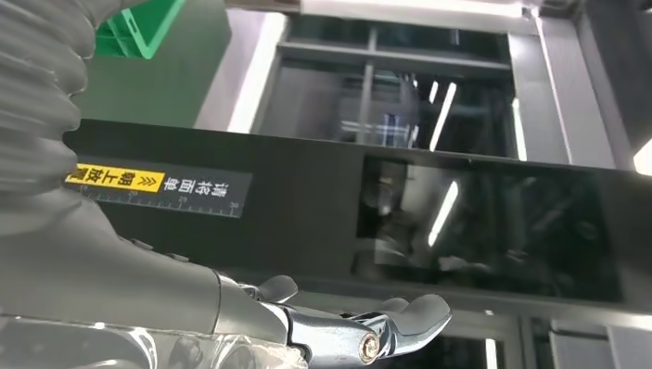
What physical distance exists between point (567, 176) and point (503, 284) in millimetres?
143

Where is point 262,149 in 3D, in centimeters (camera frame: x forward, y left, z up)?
(43.7, 6.7, 3.6)

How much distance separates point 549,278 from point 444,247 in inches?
3.70

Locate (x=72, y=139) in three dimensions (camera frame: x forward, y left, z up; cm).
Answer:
(46.0, 27.6, 4.9)

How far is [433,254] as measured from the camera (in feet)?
1.210

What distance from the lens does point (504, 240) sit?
37.4 centimetres

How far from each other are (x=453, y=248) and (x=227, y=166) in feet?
0.779

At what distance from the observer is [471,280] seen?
1.161ft

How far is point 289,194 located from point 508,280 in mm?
216

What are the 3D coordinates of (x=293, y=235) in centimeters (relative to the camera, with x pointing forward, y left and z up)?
(38.2, 3.0, -4.7)

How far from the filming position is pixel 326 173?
417 mm

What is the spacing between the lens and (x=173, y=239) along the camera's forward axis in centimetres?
38.5

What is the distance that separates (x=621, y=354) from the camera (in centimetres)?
231.2

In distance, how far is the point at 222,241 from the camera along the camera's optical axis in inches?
15.02

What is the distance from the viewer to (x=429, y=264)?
36.4 centimetres

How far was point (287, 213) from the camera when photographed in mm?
394

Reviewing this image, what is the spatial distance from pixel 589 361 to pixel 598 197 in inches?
108.30

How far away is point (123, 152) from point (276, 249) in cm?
20.5
